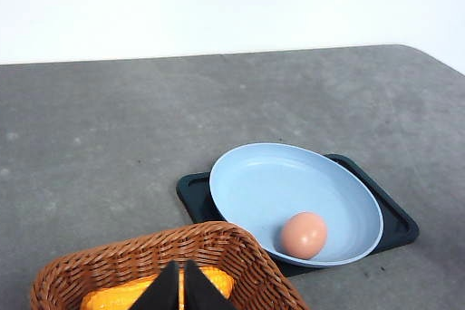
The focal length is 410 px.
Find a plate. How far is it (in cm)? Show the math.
Pixel: (262, 183)
Edge pixels: (229, 152), (366, 254)
Span in the image = √((366 − 229)² + (254 − 152)²) = 171 px
Real span ≈ 20.5 cm
Depth = focal length × real span / span in the image = 410 × 20.5 / 171 = 49.2 cm
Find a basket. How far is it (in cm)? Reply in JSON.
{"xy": [264, 296], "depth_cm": 35.4}
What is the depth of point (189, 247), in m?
0.378
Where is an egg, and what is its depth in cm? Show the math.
Pixel: (305, 231)
Edge pixels: (304, 212), (304, 258)
Span in the image = 258 − 212 = 46 px
Real span ≈ 5.2 cm
Depth = focal length × real span / span in the image = 410 × 5.2 / 46 = 46.3 cm
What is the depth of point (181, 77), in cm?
74.7
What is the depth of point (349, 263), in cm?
46.1
